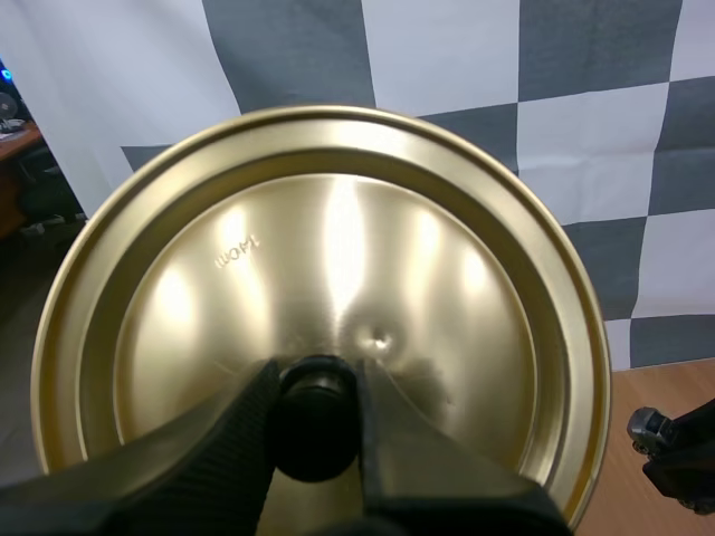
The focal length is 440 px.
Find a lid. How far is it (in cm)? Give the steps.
Position in the image: (294, 233)
Edges: (58, 274), (604, 331)
Size in the image = √((604 − 58)² + (331 − 274)²) = 549 px
Real size ≈ 17.9 cm
Depth = focal length × real size ÷ size in the image = 440 × 17.9 ÷ 549 = 14.3 cm
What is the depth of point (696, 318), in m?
0.591
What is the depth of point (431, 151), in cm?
14.7
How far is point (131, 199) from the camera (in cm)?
14.4
